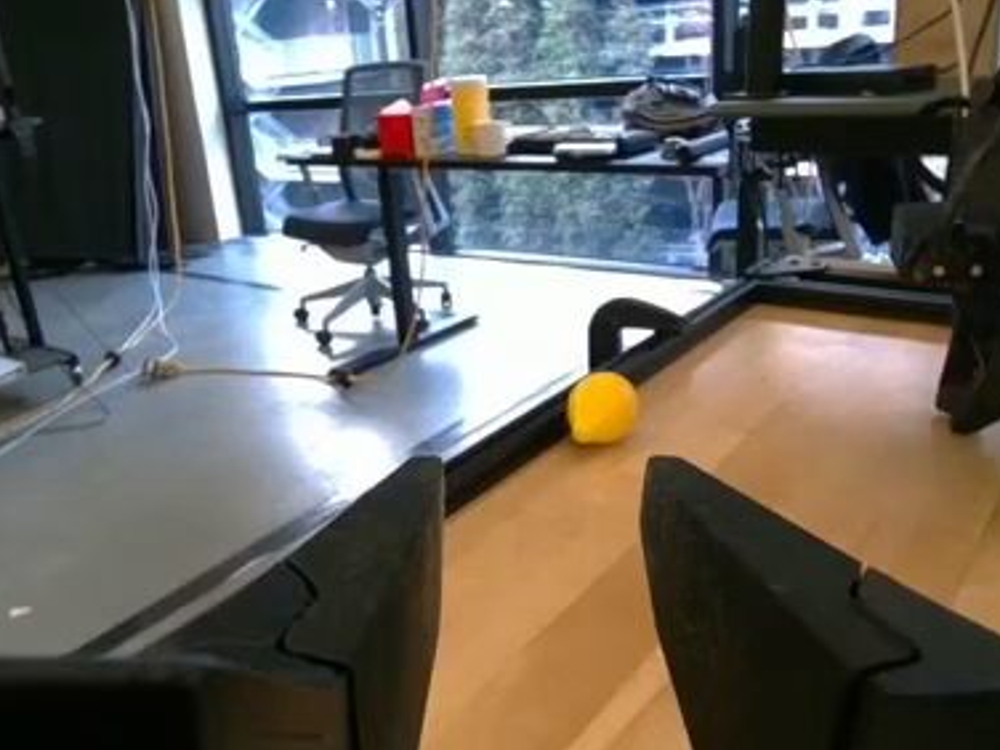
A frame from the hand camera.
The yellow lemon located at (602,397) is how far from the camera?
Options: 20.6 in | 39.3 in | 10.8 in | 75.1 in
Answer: 20.6 in
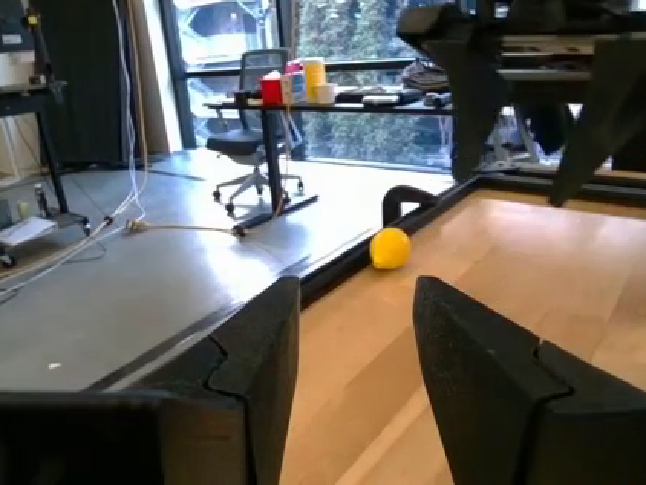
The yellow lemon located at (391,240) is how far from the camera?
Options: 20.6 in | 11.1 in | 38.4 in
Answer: 20.6 in
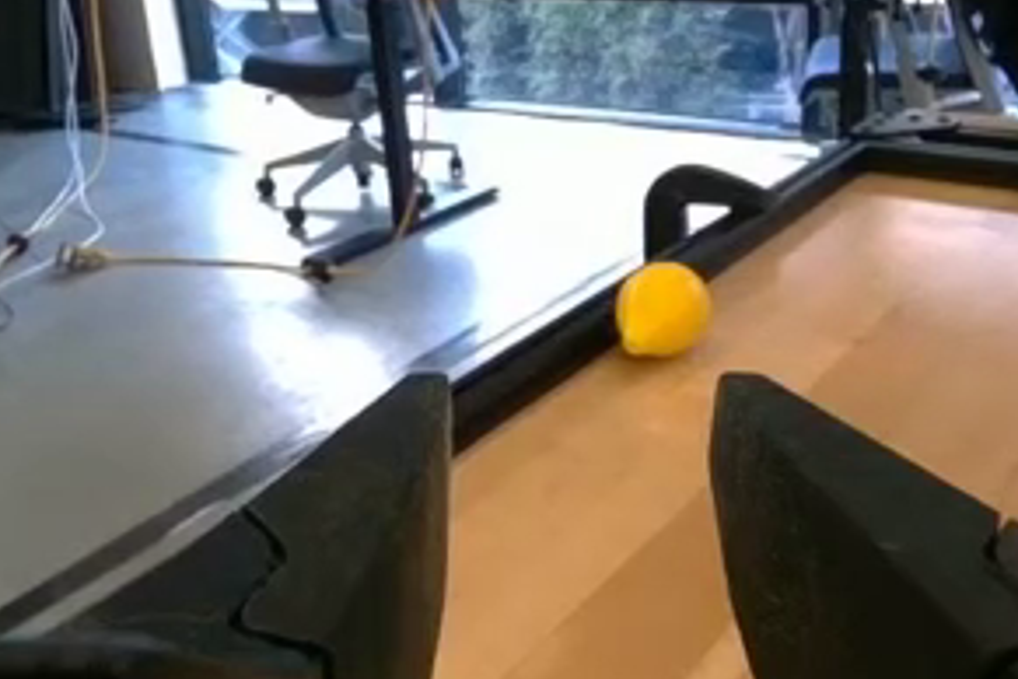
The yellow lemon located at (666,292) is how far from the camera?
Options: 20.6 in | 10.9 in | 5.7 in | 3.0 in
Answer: 20.6 in
